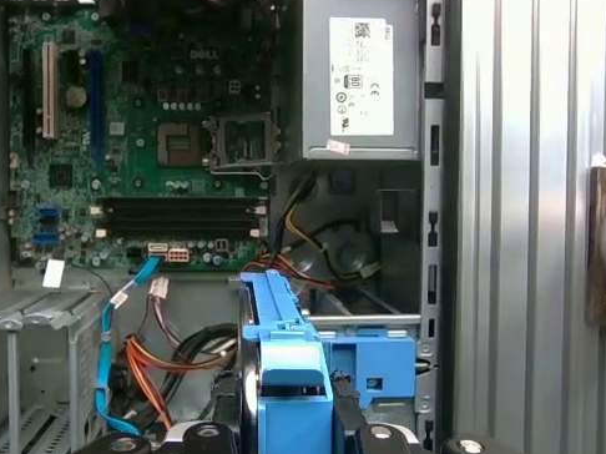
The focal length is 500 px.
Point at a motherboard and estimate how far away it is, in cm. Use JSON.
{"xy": [144, 132], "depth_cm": 46.0}
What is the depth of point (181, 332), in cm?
48.0
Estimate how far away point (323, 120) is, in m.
0.327
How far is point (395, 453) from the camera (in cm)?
10.1
